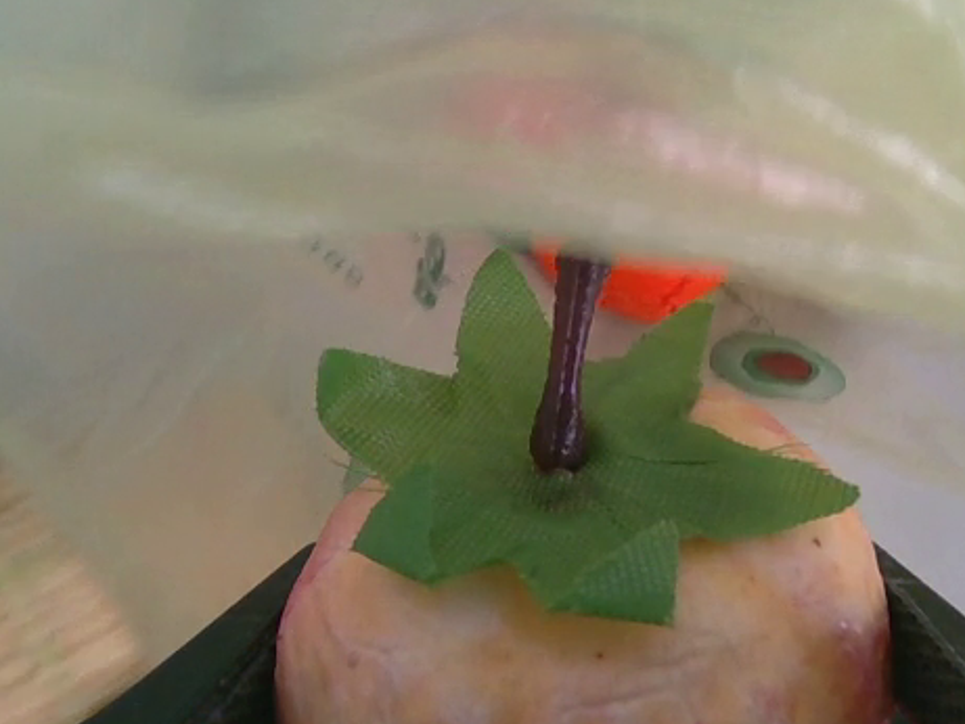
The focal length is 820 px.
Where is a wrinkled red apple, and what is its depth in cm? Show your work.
Location: (455, 691)
Edge pixels: (279, 645), (886, 645)
Size in pixels = 886 - 279 = 607 px
Real size ≈ 5.1 cm
Depth = focal length · real size / size in pixels = 820 · 5.1 / 607 = 6.9 cm
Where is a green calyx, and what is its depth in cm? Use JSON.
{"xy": [593, 534], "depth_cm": 7.4}
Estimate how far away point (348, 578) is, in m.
0.071
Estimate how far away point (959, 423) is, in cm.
33.2
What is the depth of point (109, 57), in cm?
21.6
